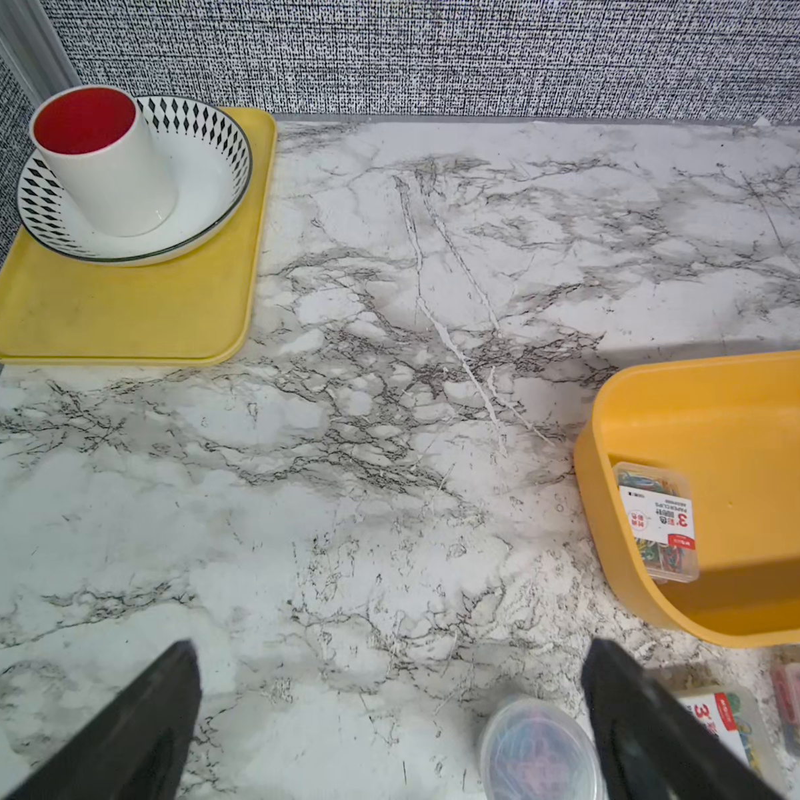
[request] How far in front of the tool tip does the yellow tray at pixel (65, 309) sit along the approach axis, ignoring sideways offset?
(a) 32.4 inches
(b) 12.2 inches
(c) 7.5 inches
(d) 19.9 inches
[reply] (b)
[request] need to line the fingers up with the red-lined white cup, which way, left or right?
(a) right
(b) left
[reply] (b)
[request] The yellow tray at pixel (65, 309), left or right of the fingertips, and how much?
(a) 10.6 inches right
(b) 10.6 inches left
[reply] (b)
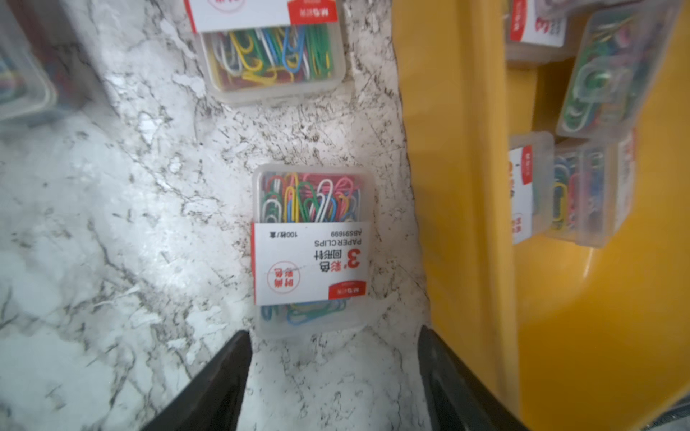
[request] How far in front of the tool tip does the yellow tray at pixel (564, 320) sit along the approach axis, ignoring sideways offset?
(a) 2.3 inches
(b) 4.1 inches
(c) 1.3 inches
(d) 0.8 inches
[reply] (a)
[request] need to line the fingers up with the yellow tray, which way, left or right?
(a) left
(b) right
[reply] (b)
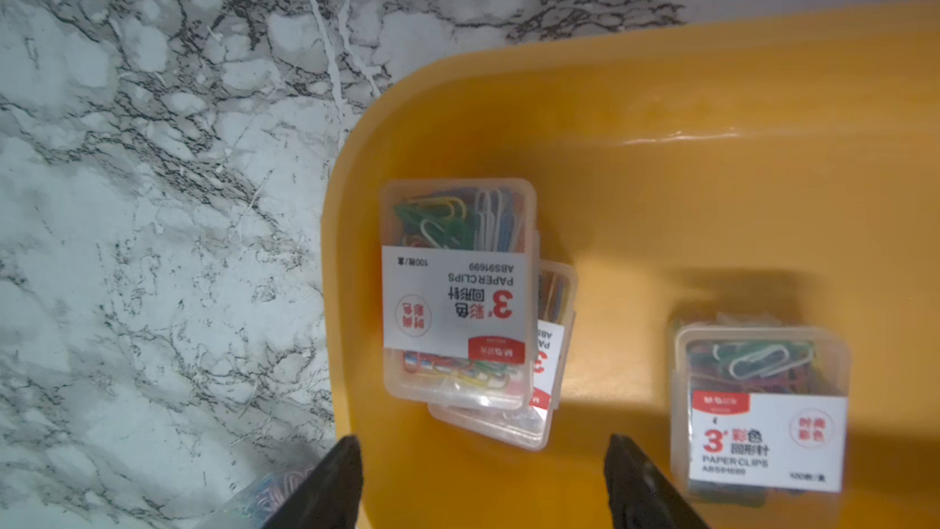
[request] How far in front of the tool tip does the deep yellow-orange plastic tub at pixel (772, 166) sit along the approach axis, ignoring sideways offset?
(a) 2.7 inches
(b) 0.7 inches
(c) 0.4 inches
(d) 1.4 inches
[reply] (a)
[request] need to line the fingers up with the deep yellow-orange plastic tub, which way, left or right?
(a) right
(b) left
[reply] (a)
